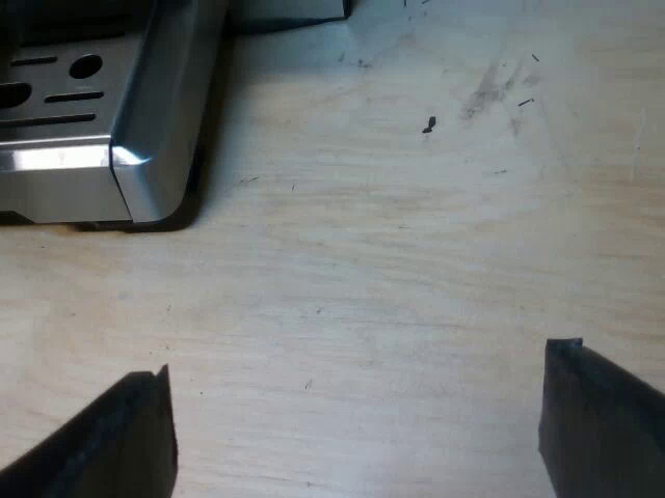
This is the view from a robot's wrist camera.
[request] Is the point at [600, 163] nearer the camera than the point at [596, 349] is?
(1) Yes
(2) No
[reply] (2)
[request] Estimate the distance between the camera and the point at [67, 360].
(1) 66.1 centimetres
(2) 31.8 centimetres
[reply] (2)
[request] Which one is less deep in the scene, the point at [94, 425] or the point at [56, 338]?
(1) the point at [56, 338]
(2) the point at [94, 425]
[reply] (2)
